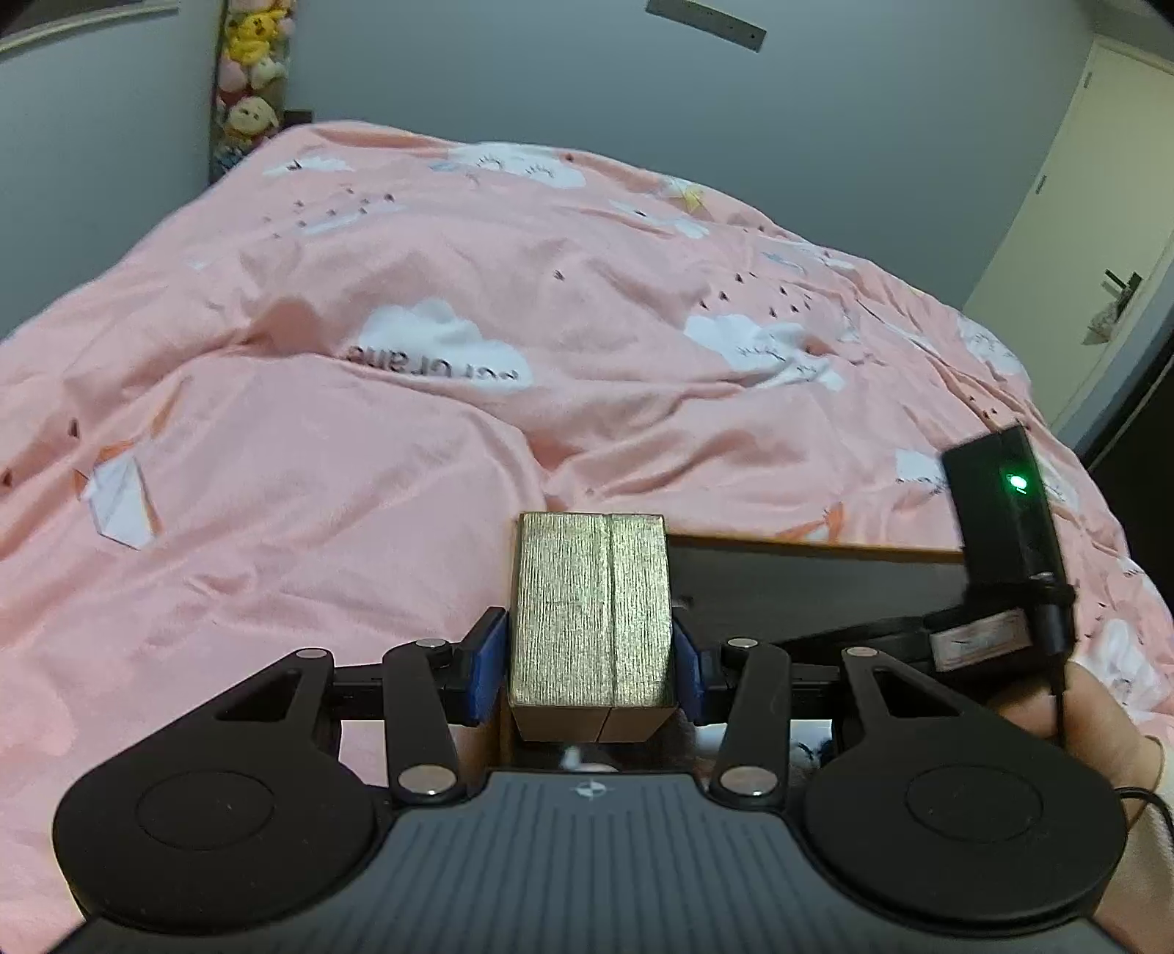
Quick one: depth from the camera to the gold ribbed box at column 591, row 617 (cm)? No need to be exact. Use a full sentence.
Looking through the camera, the gold ribbed box at column 591, row 617 is about 13cm away.
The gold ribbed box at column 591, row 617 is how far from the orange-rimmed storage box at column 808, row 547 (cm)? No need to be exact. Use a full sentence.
The 3D distance between the orange-rimmed storage box at column 808, row 547 and the gold ribbed box at column 591, row 617 comes to 15cm.
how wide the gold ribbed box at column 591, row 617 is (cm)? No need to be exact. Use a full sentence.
Edge to edge, the gold ribbed box at column 591, row 617 spans 4cm.
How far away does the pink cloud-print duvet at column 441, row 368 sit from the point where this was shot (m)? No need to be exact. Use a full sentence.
From the lens, the pink cloud-print duvet at column 441, row 368 is about 0.40m away.
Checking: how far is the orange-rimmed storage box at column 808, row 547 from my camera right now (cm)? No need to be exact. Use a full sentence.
Relative to the camera, the orange-rimmed storage box at column 808, row 547 sits at a depth of 24cm.
